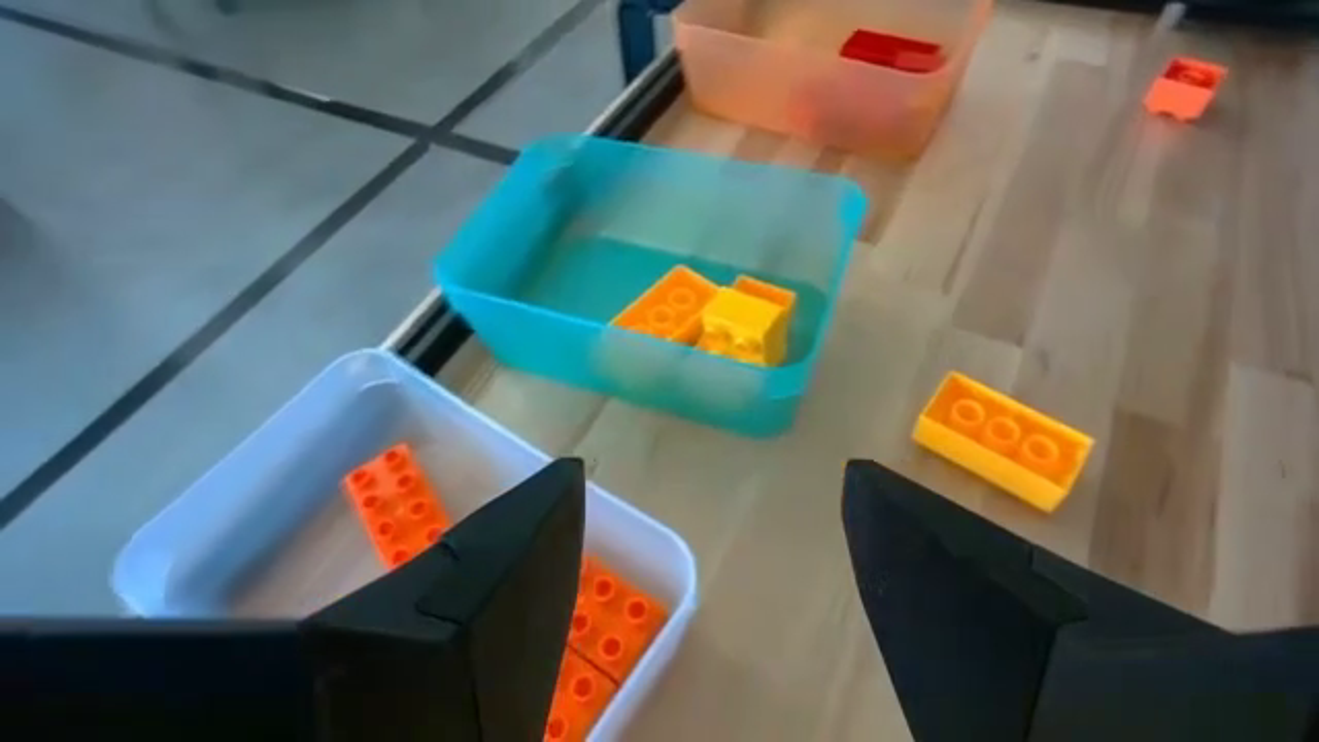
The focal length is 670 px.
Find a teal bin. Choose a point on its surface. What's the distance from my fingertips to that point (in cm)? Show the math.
Where the fingertips would meet: pixel (725, 494), depth ≈ 11.0 cm
Teal bin: pixel (606, 209), depth ≈ 40.8 cm
Forward = object depth - fingertip depth = 40.8 - 11.0 = 29.8 cm
Right of the fingertips ≈ -4.5 cm
Down from the fingertips ≈ -12.2 cm
Straight-line distance = √(forward² + right² + down²) = √(29.8² + (-4.5)² + (-12.2)²) = 32.5 cm
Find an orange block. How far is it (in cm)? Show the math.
Location: (386, 487)
Edges: (364, 523), (429, 488)
Apparent size = √((429 - 364)² + (523 - 488)²) = 74 px
Physical size ≈ 3.1 cm
Distance from the camera = focal length · physical size / apparent size = 670 · 3.1 / 74 = 28.1 cm
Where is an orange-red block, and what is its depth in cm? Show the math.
Location: (621, 619)
Edges: (581, 653), (628, 586)
Apparent size = √((628 - 581)² + (653 - 586)²) = 82 px
Physical size ≈ 3.0 cm
Distance from the camera = focal length · physical size / apparent size = 670 · 3.0 / 82 = 24.5 cm
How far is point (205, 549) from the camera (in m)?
0.269
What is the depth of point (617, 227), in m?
0.414
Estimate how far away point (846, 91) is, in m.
0.411
